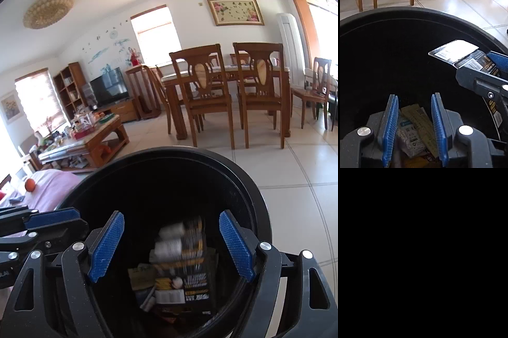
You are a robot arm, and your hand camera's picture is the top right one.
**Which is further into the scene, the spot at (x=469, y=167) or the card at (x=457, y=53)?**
The card at (x=457, y=53).

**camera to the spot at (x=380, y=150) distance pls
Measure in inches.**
2.9 inches.

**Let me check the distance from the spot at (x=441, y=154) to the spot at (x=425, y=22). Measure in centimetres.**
19.8 centimetres.

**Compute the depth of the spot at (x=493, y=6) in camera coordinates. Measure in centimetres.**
202.1 centimetres.

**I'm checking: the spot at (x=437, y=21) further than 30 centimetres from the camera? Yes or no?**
No.

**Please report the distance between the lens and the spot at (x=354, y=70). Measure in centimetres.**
21.8 centimetres.

